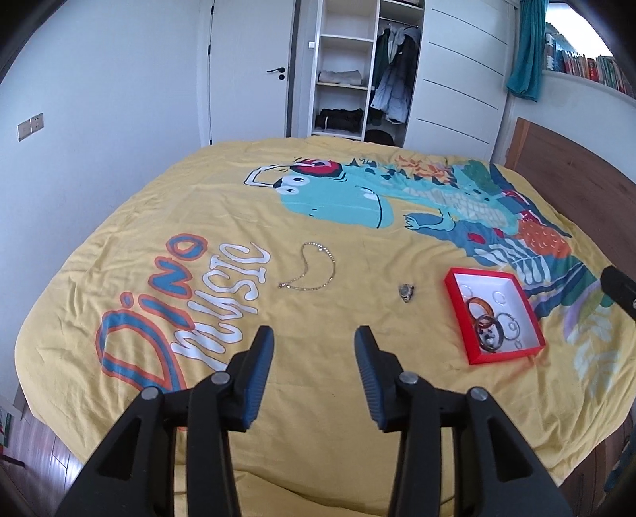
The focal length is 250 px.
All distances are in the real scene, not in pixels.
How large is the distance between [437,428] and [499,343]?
0.445m

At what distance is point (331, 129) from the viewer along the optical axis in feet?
5.163

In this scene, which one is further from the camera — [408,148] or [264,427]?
[408,148]

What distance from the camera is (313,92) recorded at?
127.1cm

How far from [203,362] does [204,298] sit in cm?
12.6

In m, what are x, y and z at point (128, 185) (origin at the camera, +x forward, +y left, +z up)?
(1.265, 1.295, 0.576)

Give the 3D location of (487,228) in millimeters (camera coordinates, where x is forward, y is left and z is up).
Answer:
(641, -556, 127)

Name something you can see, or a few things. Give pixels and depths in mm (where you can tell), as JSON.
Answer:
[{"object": "white door", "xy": [245, 80], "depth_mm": 1579}, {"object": "wood floor", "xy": [35, 458]}, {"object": "gold chain necklace", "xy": [313, 271]}, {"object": "open wardrobe", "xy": [353, 67], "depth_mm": 1454}]

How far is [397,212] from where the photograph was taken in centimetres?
65.8

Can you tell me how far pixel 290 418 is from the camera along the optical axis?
10.31 inches

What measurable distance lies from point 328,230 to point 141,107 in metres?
1.743

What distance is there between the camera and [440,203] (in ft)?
2.411

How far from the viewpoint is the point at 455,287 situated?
0.421m

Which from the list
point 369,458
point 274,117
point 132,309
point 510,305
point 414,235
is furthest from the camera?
point 274,117

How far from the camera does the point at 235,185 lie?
2.354ft

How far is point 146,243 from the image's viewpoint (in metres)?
0.488

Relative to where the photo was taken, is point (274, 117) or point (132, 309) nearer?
point (132, 309)

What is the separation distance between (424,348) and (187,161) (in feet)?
3.858
